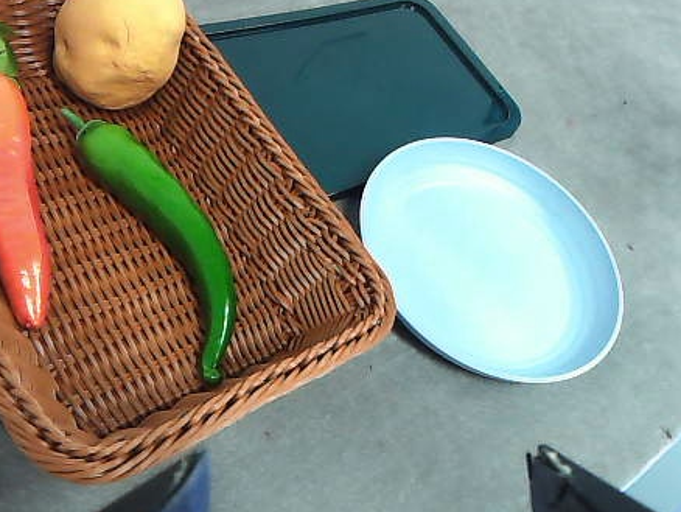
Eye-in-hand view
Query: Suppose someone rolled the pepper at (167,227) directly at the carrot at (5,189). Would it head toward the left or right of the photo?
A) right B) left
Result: B) left
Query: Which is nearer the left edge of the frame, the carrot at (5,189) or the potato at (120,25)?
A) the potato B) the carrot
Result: B) the carrot
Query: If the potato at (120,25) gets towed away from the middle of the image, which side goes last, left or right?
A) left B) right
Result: B) right
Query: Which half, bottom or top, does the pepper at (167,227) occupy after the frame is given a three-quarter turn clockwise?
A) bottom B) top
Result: A) bottom
